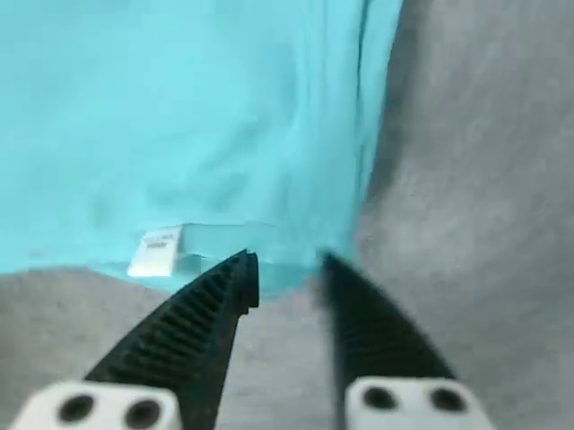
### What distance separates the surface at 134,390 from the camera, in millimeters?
The depth is 77 mm.

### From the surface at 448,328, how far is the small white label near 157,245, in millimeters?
136 mm or so.

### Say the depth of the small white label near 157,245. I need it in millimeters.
Maybe 165 mm.

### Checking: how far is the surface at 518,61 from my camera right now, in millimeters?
Close to 153 mm.

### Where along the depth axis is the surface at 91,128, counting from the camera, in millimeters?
It's roughly 163 mm from the lens.

